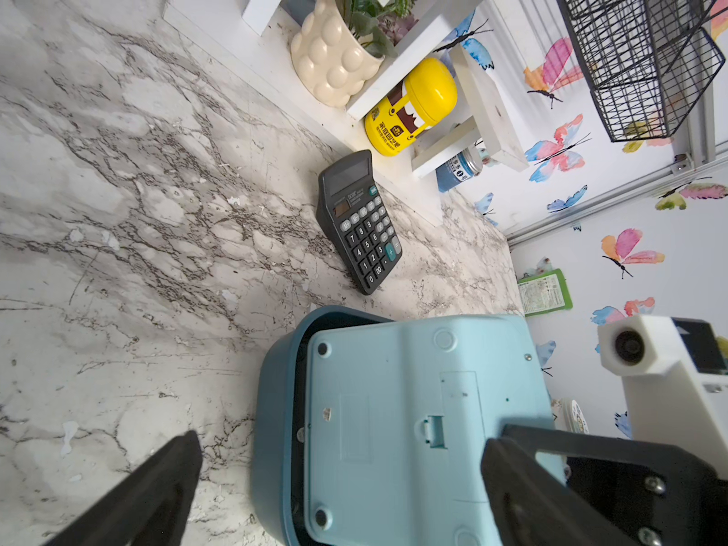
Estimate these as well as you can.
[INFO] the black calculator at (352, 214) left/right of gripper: right
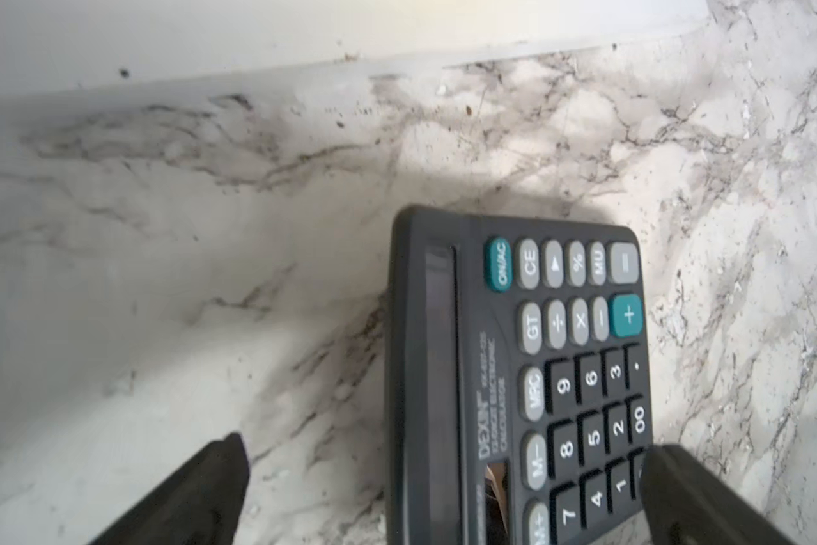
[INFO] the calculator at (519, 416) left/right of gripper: right
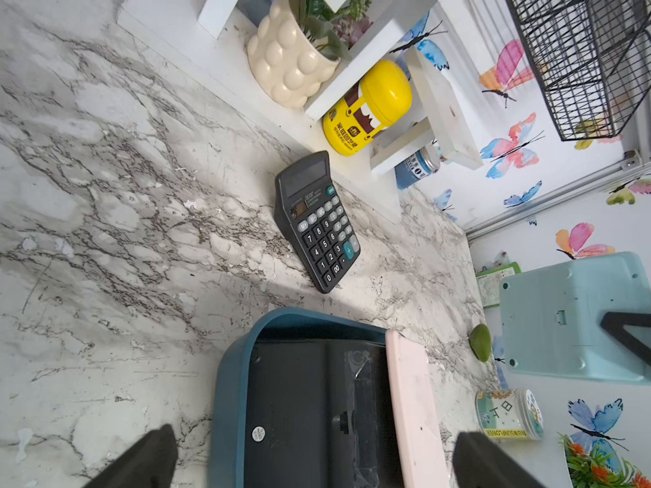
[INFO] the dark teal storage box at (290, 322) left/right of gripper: left
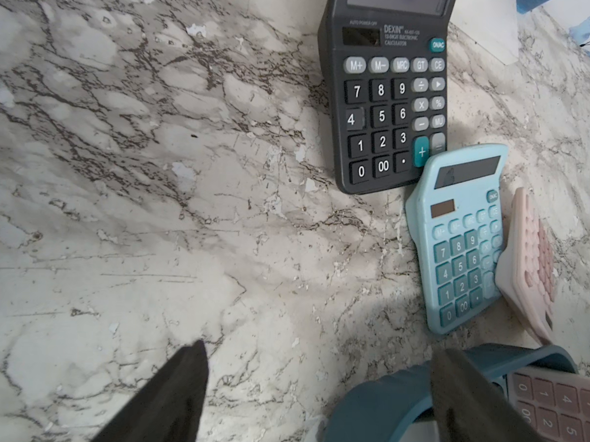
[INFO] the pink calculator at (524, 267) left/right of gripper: right
